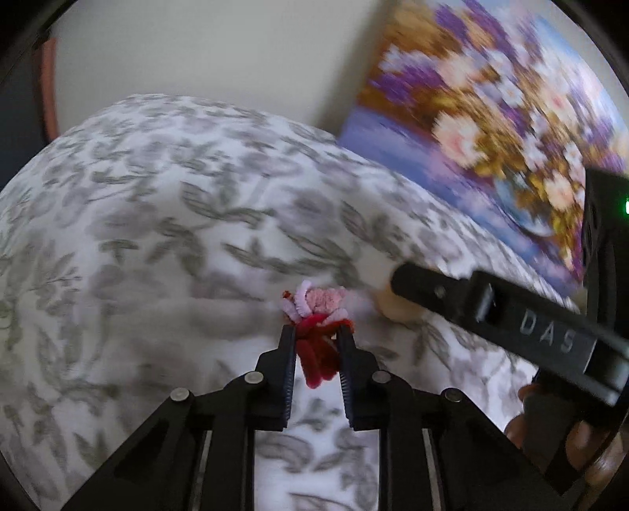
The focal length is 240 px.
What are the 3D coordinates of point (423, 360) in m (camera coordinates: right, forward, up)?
(0.085, 0.164, -0.070)

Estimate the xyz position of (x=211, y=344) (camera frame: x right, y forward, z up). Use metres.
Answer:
(-0.061, 0.131, -0.045)

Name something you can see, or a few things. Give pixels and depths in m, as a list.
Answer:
- fuzzy pipe-cleaner flower [324,298]: 0.130 m

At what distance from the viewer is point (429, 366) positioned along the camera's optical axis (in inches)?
6.38

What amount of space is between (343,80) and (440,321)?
36.2 cm

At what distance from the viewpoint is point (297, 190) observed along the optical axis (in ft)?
0.758

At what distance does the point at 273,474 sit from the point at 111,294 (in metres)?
0.155

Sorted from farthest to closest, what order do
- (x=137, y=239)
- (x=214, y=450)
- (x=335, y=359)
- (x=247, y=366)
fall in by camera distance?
1. (x=137, y=239)
2. (x=247, y=366)
3. (x=335, y=359)
4. (x=214, y=450)

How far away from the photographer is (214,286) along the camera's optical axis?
15.3 cm

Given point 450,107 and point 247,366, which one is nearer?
point 247,366

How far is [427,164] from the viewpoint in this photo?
29.1 centimetres

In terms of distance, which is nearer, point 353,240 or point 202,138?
point 353,240

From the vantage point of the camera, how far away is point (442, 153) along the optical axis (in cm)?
27.3

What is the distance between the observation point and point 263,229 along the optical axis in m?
0.193

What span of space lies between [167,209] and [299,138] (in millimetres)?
205

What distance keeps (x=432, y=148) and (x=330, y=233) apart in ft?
0.692

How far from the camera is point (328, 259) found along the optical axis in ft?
0.633

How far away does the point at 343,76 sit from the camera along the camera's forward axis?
11.21 inches
